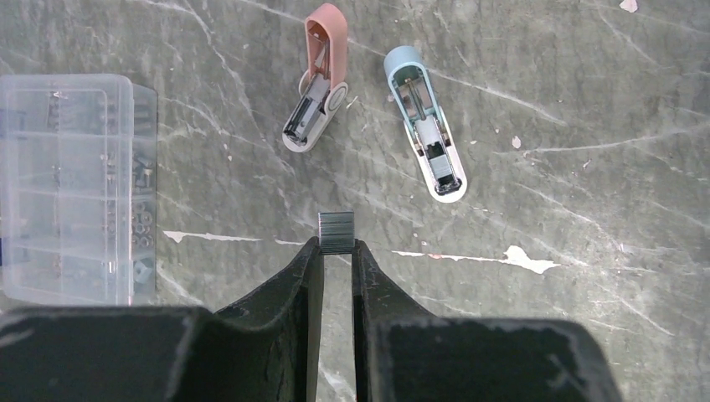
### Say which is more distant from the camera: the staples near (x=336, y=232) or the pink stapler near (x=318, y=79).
The pink stapler.

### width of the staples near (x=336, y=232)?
Approximately 1.3 centimeters.

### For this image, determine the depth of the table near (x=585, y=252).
Approximately 24.5 centimeters.

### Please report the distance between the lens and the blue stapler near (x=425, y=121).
Approximately 24.6 centimeters.

